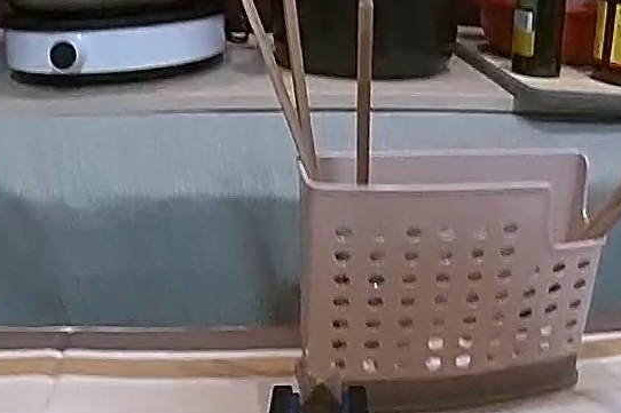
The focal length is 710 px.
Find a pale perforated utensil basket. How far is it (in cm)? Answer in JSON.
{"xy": [443, 278], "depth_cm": 40.1}
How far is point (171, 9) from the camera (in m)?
0.690
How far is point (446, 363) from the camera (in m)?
0.421
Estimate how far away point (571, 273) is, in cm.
41.6
